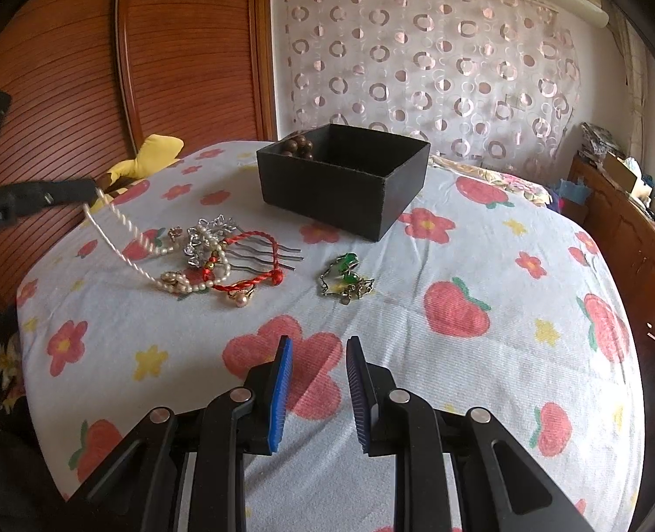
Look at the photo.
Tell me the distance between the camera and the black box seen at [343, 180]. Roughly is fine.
About 194 millimetres.
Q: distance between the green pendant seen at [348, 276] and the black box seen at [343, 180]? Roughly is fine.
About 72 millimetres.
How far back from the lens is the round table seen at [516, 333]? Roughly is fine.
About 143 millimetres.
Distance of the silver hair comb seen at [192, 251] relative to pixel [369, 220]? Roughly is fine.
About 139 millimetres.
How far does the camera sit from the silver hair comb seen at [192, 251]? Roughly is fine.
About 190 millimetres.
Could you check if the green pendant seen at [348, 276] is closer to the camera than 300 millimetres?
Yes.
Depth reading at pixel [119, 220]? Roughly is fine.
About 263 millimetres.
